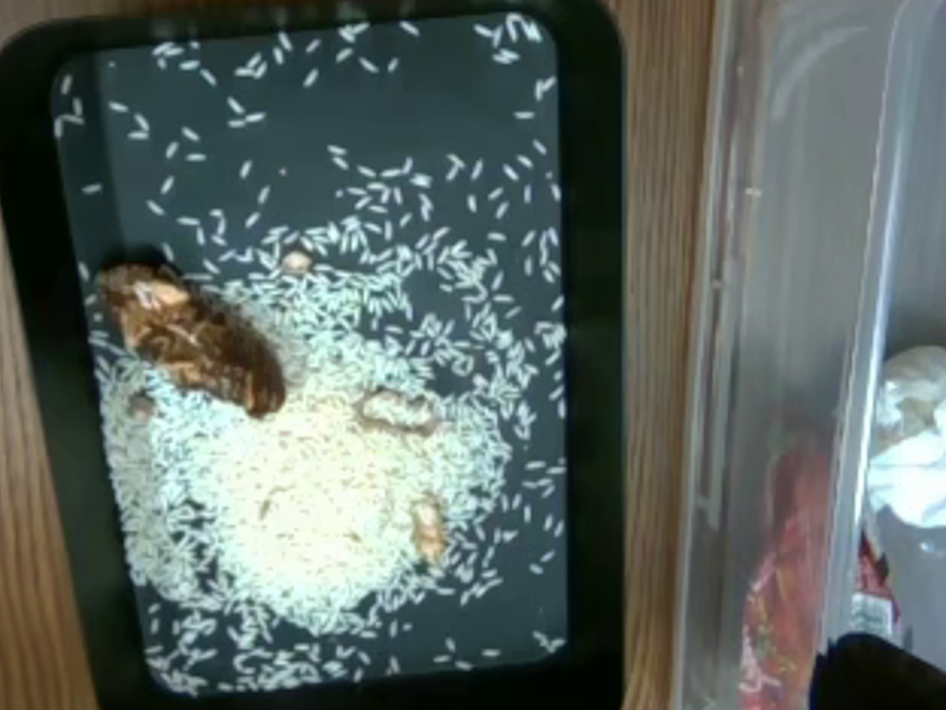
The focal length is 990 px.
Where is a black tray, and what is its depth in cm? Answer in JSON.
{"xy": [535, 702], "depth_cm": 39.5}
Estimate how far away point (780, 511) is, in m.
0.34
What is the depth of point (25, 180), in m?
0.32
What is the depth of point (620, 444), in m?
0.36
